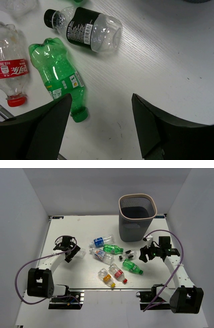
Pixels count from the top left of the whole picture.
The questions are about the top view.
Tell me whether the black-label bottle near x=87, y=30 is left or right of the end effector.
left
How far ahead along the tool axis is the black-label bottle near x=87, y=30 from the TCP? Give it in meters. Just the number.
0.100
